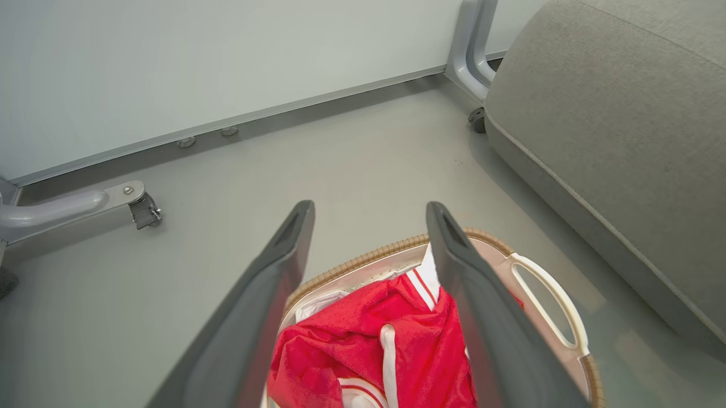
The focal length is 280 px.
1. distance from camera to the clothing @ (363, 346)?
Approximately 0.283 m.
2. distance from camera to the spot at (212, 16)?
Approximately 0.419 m.
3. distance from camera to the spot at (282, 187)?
Approximately 0.551 m.
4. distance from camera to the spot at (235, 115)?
Approximately 0.559 m.
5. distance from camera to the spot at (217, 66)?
Approximately 0.475 m.
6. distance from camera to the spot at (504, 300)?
Approximately 0.066 m.
